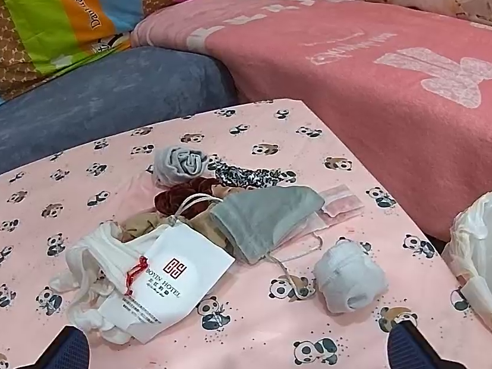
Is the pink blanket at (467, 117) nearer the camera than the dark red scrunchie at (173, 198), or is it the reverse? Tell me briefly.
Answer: Pretty sure it's the dark red scrunchie.
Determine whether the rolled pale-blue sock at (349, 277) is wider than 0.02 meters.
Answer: Yes.
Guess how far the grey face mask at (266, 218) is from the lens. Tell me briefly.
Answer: Around 0.340 meters.
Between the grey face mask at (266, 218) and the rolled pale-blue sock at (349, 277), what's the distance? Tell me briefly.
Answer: 0.101 meters
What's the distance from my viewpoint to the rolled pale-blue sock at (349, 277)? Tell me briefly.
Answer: It's about 0.273 meters away.
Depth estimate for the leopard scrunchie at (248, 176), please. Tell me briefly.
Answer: Somewhere near 0.394 meters.
